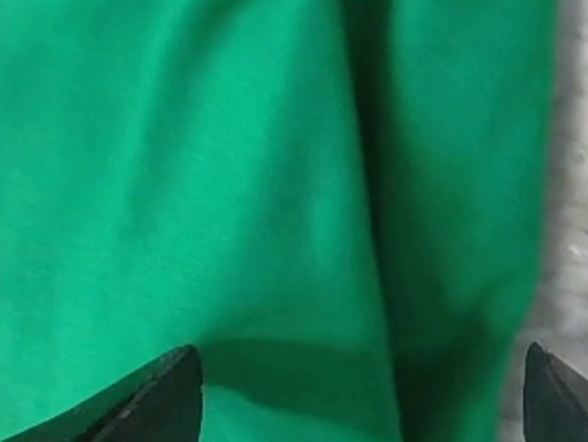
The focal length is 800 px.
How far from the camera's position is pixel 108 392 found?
121mm

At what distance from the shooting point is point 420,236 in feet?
0.489

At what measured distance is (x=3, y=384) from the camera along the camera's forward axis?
0.225 metres

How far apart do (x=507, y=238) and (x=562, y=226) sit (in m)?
0.011

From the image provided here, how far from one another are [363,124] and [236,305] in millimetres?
44

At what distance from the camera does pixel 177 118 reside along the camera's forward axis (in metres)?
0.154

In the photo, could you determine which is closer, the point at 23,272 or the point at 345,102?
the point at 345,102

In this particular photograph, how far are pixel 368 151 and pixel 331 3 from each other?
2.8 cm

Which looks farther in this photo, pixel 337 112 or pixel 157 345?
pixel 157 345

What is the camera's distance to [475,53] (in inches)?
5.24

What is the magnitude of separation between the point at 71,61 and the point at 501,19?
8.9cm

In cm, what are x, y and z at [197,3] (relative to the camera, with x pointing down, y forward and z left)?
(-3.7, 14.1, 1.6)

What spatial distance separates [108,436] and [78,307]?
0.096m

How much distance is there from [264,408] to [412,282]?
0.042 metres

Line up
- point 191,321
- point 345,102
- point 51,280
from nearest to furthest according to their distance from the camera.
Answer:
point 345,102 → point 191,321 → point 51,280

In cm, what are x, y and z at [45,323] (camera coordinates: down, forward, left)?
(2.6, 20.6, 6.1)

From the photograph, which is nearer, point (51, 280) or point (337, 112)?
point (337, 112)

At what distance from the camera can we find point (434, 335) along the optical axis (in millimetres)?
157

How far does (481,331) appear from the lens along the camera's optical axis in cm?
15.5

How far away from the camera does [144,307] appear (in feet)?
0.582

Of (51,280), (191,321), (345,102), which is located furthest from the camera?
(51,280)

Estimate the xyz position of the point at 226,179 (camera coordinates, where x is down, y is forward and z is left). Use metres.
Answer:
(-0.007, 0.149, 0.012)

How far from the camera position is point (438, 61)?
0.439ft
